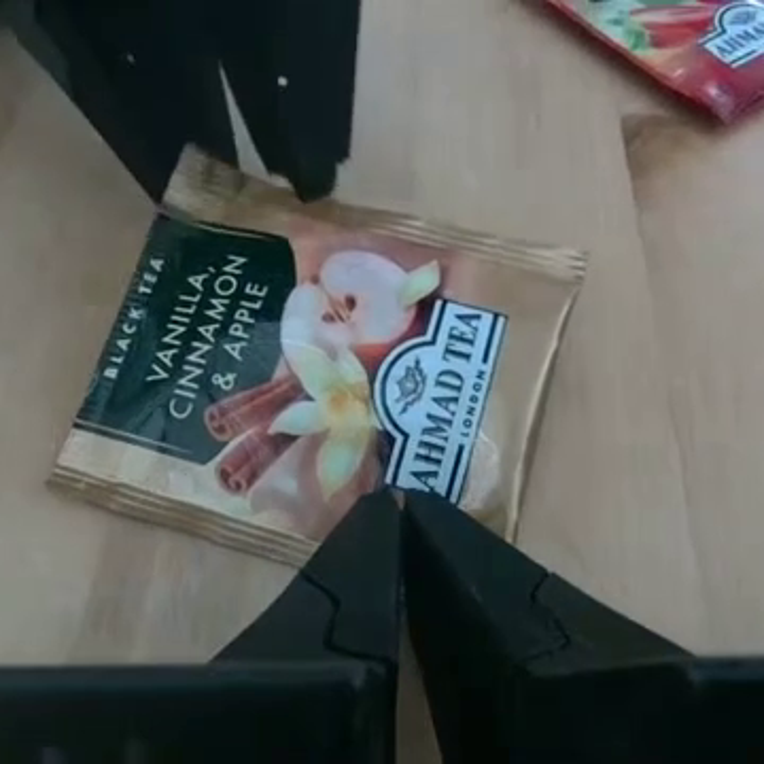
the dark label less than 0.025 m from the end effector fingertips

no

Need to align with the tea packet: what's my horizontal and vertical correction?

0.014 m to the left and 0.018 m up.

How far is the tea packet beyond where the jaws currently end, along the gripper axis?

0.019 m from the fingertips.

